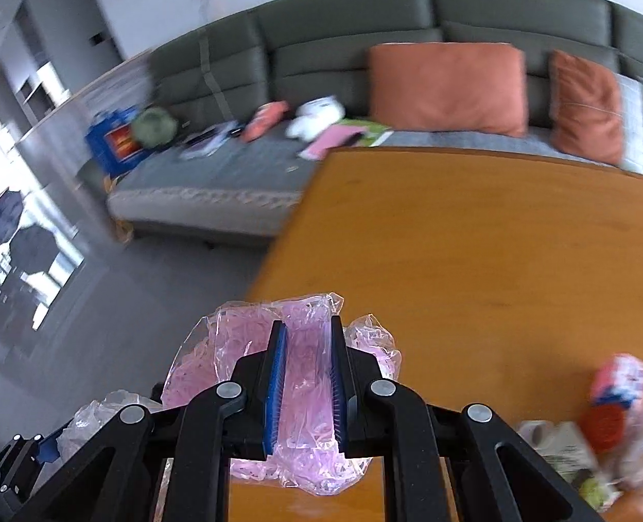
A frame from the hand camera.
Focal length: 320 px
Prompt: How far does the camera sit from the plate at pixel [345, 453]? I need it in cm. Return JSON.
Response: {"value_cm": null}

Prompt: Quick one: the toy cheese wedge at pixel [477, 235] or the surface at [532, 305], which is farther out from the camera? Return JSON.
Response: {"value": null}

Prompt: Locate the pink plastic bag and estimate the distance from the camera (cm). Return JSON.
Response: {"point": [302, 398], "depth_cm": 11.1}

